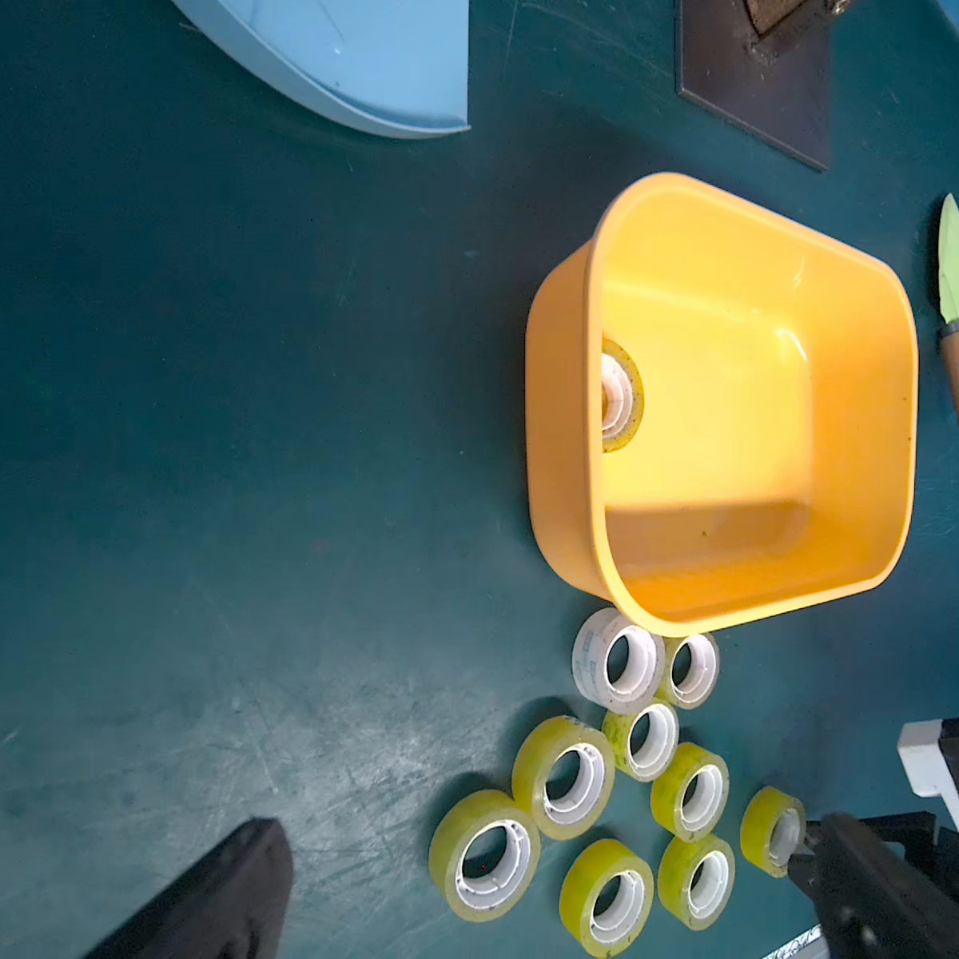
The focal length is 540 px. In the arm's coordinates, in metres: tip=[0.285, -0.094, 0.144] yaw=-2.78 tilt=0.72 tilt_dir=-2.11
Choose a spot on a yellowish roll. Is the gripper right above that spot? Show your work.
Yellowish roll: pixel (565, 813)
Spot straight below the gripper: (356, 640)
Offset right in the picture: about 0.088 m
Offset up in the picture: about -0.087 m
Picture right, in the arm's axes = (cos(yaw), sin(yaw)) = (cos(-2.78), sin(-2.78)) = (-0.935, -0.354)
Picture up, in the arm's axes = (-sin(yaw), cos(yaw)) = (0.354, -0.935)
Move = offset right * picture right + offset up * picture up = 0.088 * (-0.935, -0.354) + (-0.087) * (0.354, -0.935) = (-0.113, 0.050) m
New position = tip + move = (0.285, -0.094) + (-0.113, 0.050) = (0.172, -0.044) m
Length of the move = sqrt((-0.113)^2 + 0.050^2) = 0.124 m
Lined up (within 0.02 m)? 0.124 >= 0.02, so no
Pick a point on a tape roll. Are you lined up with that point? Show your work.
Tape roll: pixel (479, 897)
Spot straight below the gripper: (356, 640)
Offset right in the picture: about 0.044 m
Offset up in the picture: about -0.105 m
Picture right, in the arm's axes = (cos(yaw), sin(yaw)) = (cos(-2.78), sin(-2.78)) = (-0.935, -0.354)
Picture up, in the arm's axes = (-sin(yaw), cos(yaw)) = (0.354, -0.935)
Move = offset right * picture right + offset up * picture up = 0.044 * (-0.935, -0.354) + (-0.105) * (0.354, -0.935) = (-0.078, 0.083) m
New position = tip + move = (0.285, -0.094) + (-0.078, 0.083) = (0.207, -0.011) m
Length of the move = sqrt((-0.078)^2 + 0.083^2) = 0.114 m
Lined up (within 0.02 m)? 0.114 >= 0.02, so no
